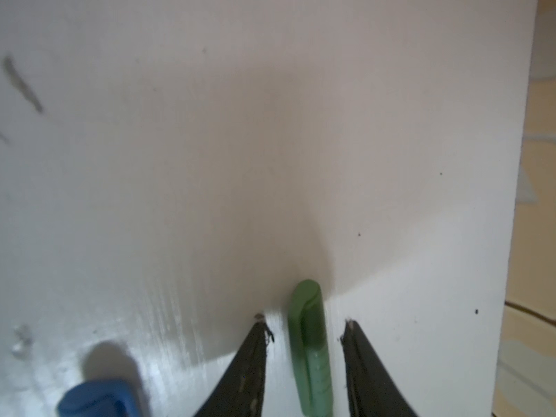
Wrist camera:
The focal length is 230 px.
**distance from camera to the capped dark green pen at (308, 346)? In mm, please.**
About 96 millimetres from the camera.

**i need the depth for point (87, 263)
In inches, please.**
Its depth is about 3.2 inches.

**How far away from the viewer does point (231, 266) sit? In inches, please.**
Approximately 3.7 inches.

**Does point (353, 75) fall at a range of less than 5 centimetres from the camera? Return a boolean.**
false

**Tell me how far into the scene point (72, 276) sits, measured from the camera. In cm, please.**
Approximately 8.0 centimetres.

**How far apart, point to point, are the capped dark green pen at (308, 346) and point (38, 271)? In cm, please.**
Straight line: 9.1 centimetres.

